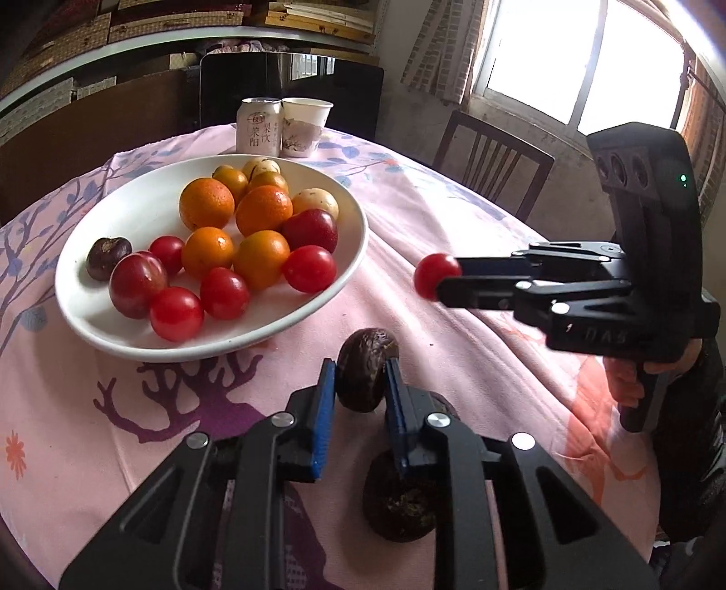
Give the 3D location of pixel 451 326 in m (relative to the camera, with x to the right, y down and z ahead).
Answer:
(0.068, 0.020, 0.197)

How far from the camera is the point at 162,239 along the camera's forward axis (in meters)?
0.152

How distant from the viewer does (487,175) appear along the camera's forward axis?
2.475 ft

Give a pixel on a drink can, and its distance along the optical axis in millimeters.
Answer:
(259, 126), 295 millimeters

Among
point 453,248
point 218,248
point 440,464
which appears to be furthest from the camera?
point 453,248

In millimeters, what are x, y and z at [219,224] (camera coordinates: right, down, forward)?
(-108, -57, 191)

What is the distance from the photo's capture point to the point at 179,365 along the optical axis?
13.2cm

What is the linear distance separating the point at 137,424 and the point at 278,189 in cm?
18.2

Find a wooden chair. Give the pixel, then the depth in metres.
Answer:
[495, 158], 0.713 metres

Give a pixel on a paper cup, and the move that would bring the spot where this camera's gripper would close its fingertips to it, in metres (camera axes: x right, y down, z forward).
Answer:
[305, 124], offset (-0.073, -0.275, 0.195)

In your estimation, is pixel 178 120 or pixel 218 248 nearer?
pixel 218 248

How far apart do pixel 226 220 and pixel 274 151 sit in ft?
0.662

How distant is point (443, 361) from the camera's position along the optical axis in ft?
0.576

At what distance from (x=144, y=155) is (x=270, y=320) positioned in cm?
41.7

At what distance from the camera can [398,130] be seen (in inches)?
53.97

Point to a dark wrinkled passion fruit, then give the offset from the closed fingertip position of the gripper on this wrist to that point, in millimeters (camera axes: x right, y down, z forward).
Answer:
(365,370), offset (3, -4, -12)

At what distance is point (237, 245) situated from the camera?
201 millimetres

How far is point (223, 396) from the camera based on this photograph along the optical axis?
0.129 meters

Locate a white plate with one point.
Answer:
(91, 312)

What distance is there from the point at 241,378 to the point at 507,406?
166mm

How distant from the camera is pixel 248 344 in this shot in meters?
0.116

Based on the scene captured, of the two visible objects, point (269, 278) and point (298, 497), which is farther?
point (269, 278)
